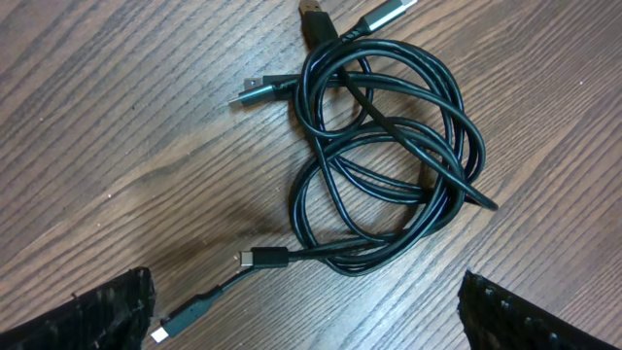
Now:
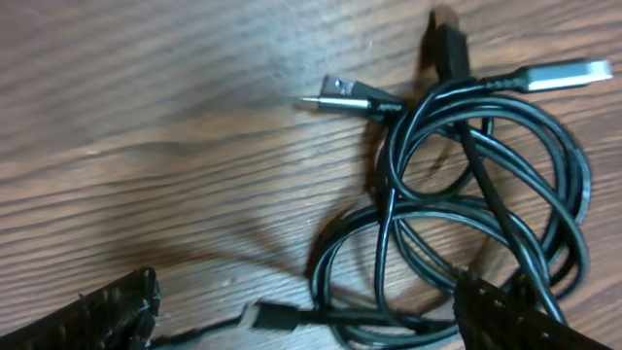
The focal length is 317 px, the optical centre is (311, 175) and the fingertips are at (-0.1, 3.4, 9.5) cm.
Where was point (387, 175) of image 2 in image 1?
[305, 128]
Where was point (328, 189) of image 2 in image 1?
[280, 160]
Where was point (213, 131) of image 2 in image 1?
[183, 150]
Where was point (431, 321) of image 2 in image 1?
[405, 229]
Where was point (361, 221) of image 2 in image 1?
[308, 171]
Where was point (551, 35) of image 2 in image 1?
out of view
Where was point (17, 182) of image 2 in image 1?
[70, 233]
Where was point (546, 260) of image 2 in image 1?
[455, 153]
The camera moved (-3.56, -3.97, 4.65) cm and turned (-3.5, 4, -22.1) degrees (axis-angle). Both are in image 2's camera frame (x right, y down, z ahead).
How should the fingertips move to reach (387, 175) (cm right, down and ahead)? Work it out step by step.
Match in image 1: (305, 128)
Lens distortion: small
Without the rotation = (305, 128) rotated by (3.5, -4, 22.1) degrees = (305, 105)
Shift in x = 305 − 387 = -82 px
Pixels from centre = 305 − 311 = -6 px
Depth = (focal length × move right − pixels from centre × move ahead) ÷ shift = (317 × (-3.56) − (-6) × 4.65) ÷ (-82) = (-1128.52 − (-27.9)) ÷ (-82) = -1100.62 ÷ (-82) = 13.4 cm
Right of the camera = (x − centre x) × depth ÷ focal length = (387 − 311) × 13.4 ÷ 317 = 3.2 cm
Down from the camera = (y − centre y) × depth ÷ focal length = (175 − 175) × 13.4 ÷ 317 = 0.0 cm
From the fingertips = (right, down, depth) − fingertips = (3.2, 0.0, 13.4) − (-0.1, 3.4, 9.5) = (3.3, -3.4, 3.9) cm
Is that point where the fingertips would close? no
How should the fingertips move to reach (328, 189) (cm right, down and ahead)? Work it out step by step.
Match in image 1: (280, 160)
Lens distortion: small
Without the rotation = (280, 160) rotated by (3.5, -4, 22.1) degrees = (270, 126)
Shift in y = 126 − 189 = -63 px
Pixels from centre = 126 − 175 = -49 px
Depth = (focal length × move down − pixels from centre × move ahead) ÷ shift = (317 × (-3.97) − (-49) × 4.65) ÷ (-63) = (-1258.49 − (-227.85)) ÷ (-63) = -1030.64 ÷ (-63) = 16.4 cm
Right of the camera = (x − centre x) × depth ÷ focal length = (328 − 311) × 16.4 ÷ 317 = 0.9 cm
Down from the camera = (y − centre y) × depth ÷ focal length = (189 − 175) × 16.4 ÷ 317 = 0.7 cm
From the fingertips = (right, down, depth) − fingertips = (0.9, 0.7, 16.4) − (-0.1, 3.4, 9.5) = (1.0, -2.7, 6.9) cm
Is that point where the fingertips would close? no
